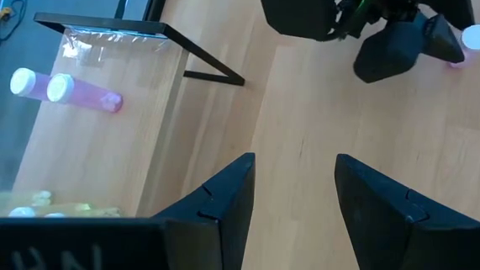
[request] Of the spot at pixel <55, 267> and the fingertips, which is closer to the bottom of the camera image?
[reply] the spot at pixel <55, 267>
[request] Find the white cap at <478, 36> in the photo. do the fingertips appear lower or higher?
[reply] lower
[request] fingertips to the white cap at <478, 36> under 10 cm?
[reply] no
